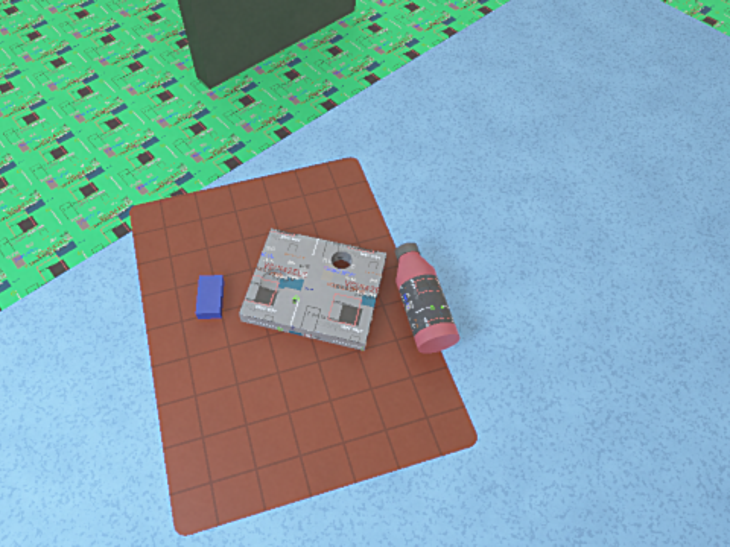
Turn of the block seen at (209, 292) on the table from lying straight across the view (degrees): 86
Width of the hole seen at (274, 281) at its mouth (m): 0.034
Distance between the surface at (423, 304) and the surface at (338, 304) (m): 0.102
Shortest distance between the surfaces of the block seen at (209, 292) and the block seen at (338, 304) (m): 0.025
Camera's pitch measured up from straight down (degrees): 31
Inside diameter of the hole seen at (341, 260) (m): 0.027
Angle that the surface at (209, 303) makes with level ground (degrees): 0
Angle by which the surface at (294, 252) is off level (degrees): 0
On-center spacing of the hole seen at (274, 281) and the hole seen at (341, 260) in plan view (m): 0.089
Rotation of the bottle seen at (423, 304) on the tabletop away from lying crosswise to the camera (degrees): 76
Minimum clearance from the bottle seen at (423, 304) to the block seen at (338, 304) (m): 0.010
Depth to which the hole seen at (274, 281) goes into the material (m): 0.006
